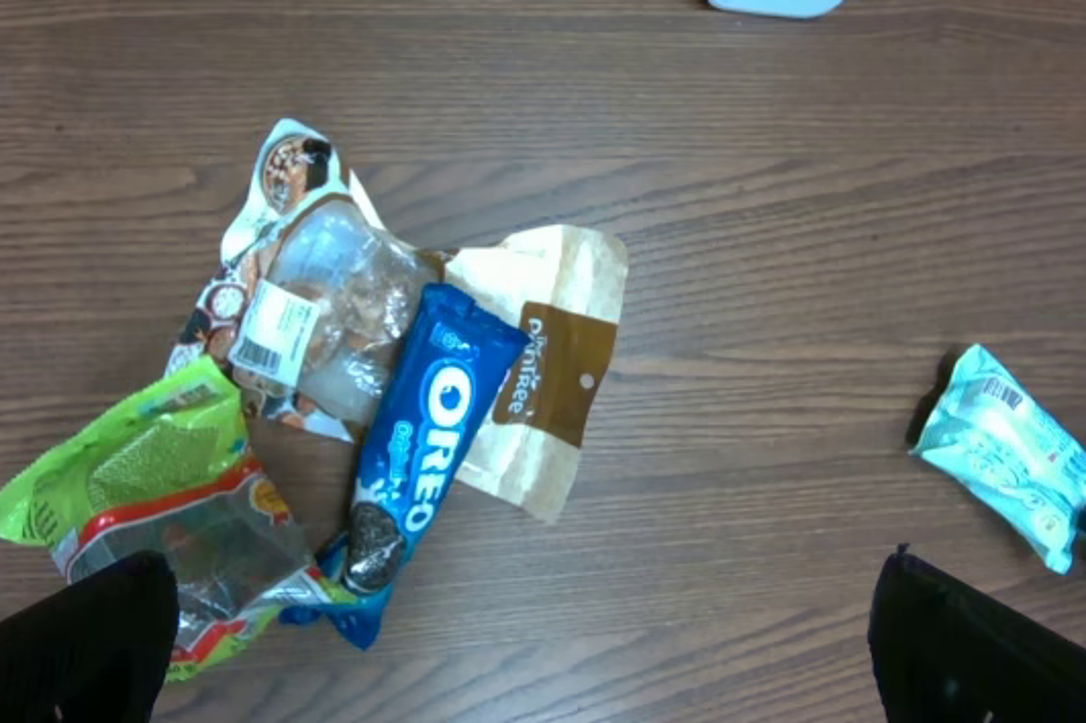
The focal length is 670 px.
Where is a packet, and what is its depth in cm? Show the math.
Position in the image: (995, 440)
Opposite edges: (943, 397), (1079, 511)
Size in the image = √((1079 - 943)² + (511 - 397)²) = 177 px
Physical size ≈ 10.9 cm
Depth = focal length × physical size / size in the image = 670 × 10.9 / 177 = 41.3 cm
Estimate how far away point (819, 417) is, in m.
0.419
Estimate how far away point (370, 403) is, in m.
0.344
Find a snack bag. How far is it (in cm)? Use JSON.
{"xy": [152, 485], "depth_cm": 30.9}
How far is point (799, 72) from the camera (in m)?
0.428
